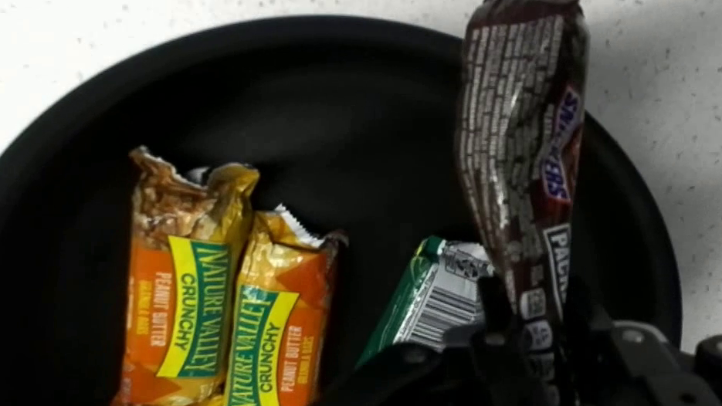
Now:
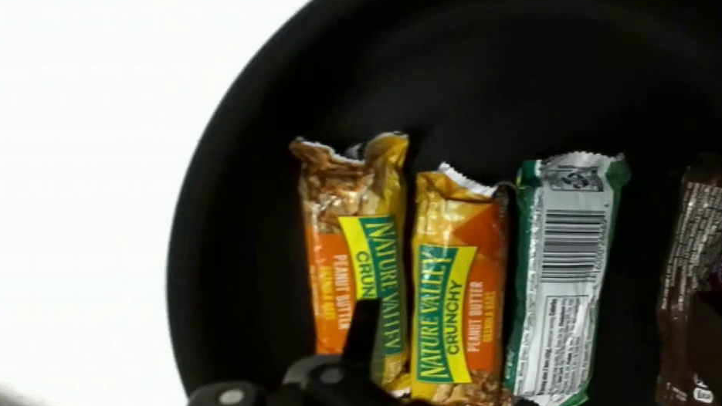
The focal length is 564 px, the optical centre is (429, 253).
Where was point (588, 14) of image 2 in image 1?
hidden
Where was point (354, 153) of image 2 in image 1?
[197, 176]
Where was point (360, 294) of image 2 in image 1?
[179, 314]
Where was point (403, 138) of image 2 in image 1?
[253, 171]
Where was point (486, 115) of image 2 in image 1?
[347, 172]
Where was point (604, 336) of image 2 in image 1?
hidden
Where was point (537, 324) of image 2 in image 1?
hidden
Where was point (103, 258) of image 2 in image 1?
out of view
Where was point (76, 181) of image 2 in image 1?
out of view
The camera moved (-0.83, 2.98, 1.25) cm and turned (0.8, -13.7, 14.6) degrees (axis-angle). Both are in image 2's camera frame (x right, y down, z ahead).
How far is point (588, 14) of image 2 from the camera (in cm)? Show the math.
In image 1: hidden, so can't triangulate
Estimated depth ≈ 22.5 cm
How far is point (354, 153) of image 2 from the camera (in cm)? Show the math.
In image 1: (197, 176)
Lens distortion: small
Without the rotation = (197, 176) rotated by (-0.8, 13.7, -14.6) degrees = (332, 229)
Parallax in y = 229 − 153 = 76 px
Pixels from centre = 229 − 253 = -24 px
Depth = (focal length × move down − pixels from centre × move ahead) ÷ parallax = (564 × 2.98 − (-24) × 1.25) ÷ 76 = (1680.72 − (-30)) ÷ 76 = 1710.72 ÷ 76 = 22.5 cm
